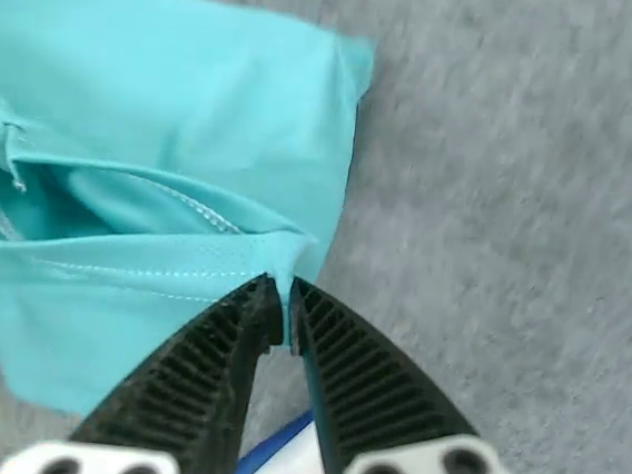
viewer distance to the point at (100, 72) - 9.5 inches
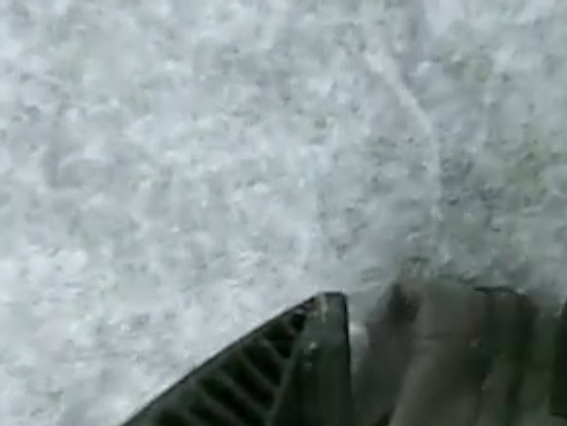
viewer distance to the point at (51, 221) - 5.1 inches
